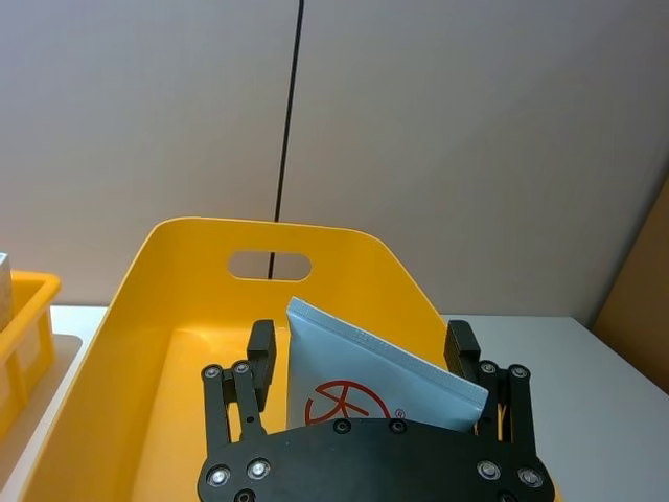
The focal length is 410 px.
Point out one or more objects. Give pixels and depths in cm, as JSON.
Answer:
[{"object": "pale-blue tube", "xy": [382, 385], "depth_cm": 13.9}, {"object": "big yellow bin", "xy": [188, 272], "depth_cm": 37.3}]

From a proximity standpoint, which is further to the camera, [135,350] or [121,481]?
[135,350]

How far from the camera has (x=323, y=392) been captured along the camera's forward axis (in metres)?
0.147

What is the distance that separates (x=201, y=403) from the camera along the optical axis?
12.88 inches

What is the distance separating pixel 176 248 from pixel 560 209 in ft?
1.381

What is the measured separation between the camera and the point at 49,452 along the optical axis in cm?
15.2

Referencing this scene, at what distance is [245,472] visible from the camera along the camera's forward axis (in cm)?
10.7

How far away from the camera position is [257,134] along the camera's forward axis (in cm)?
37.7

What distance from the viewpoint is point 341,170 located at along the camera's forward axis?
40.8 centimetres

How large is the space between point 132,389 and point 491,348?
371mm

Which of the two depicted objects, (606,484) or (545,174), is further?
(545,174)

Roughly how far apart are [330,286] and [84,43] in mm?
292

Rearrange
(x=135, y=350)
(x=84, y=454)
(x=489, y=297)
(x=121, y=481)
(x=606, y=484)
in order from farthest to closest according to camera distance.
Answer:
1. (x=489, y=297)
2. (x=606, y=484)
3. (x=135, y=350)
4. (x=121, y=481)
5. (x=84, y=454)

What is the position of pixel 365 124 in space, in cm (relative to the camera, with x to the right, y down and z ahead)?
(2.8, -12.0, 39.2)

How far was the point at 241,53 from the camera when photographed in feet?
1.133

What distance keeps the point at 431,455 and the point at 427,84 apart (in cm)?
35.3

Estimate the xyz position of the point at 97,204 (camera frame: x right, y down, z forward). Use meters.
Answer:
(-0.220, -0.043, 0.376)

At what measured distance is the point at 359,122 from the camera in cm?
39.0
